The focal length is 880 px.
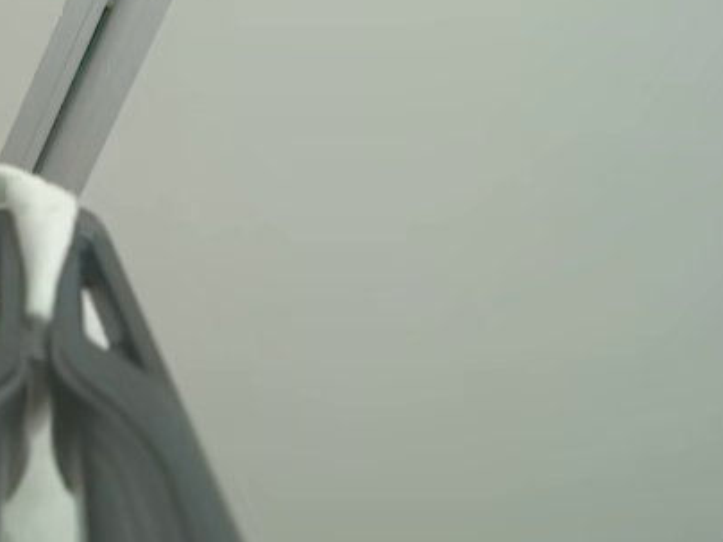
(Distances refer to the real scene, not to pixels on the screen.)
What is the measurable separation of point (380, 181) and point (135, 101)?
0.786ft

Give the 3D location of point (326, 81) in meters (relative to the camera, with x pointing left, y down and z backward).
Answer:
(0.026, -0.153, -0.731)

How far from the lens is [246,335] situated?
0.780 m

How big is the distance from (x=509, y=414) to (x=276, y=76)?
0.455 m

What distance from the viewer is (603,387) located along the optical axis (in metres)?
1.048

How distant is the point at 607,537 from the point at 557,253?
0.384 meters

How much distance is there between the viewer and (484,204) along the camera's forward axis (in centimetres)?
86.9

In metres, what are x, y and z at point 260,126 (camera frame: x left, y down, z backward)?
(0.077, -0.115, -0.712)

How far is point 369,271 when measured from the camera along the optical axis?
2.713 feet

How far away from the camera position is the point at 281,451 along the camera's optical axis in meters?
0.849

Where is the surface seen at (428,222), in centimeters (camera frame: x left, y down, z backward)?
(-5.6, -4.4, -84.3)

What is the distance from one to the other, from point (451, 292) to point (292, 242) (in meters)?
0.183

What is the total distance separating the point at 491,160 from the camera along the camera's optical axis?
2.801ft

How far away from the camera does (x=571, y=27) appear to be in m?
0.846

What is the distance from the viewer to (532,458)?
1033mm

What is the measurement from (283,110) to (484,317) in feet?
1.025

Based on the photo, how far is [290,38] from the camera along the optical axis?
0.697m

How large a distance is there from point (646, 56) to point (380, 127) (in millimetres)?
279
